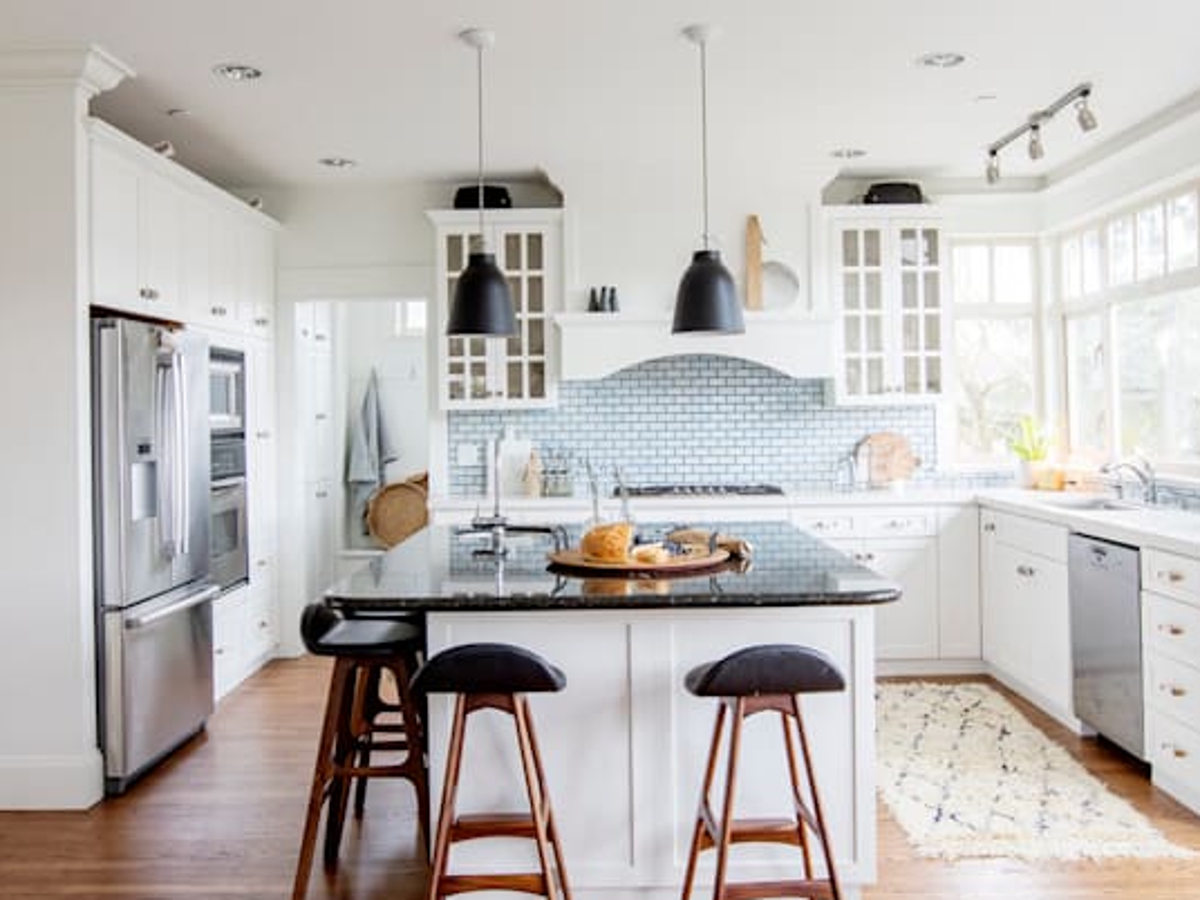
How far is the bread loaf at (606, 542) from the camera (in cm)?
317.2
